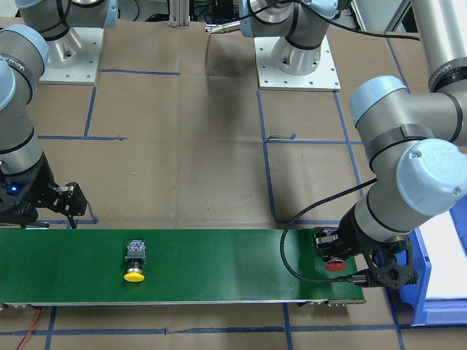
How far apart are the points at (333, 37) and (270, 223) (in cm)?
72.9
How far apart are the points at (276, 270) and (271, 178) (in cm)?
27.2
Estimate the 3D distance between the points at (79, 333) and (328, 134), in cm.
79.8
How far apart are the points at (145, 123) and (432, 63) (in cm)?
69.0
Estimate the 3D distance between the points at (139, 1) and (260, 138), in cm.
174.0
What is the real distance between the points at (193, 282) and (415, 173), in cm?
47.5
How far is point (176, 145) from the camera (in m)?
0.96
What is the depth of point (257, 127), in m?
1.01
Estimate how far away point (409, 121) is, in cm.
44.0
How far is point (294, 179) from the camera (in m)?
0.93
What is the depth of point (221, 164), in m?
0.94
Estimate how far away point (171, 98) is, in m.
1.04
